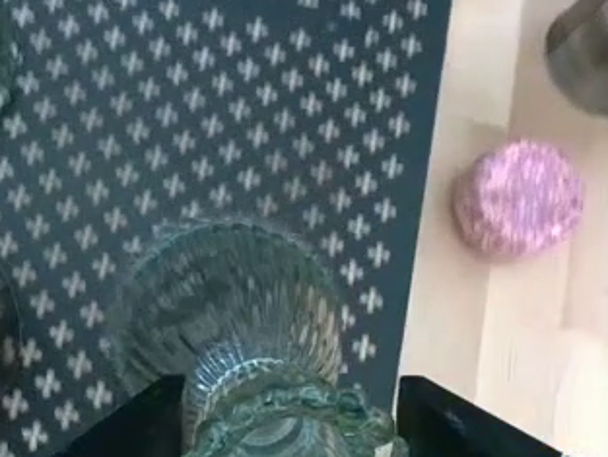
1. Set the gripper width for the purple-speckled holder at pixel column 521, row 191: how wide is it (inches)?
roughly 2.6 in
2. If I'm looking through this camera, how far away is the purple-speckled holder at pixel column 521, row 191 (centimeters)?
I'd estimate 33.0 cm.
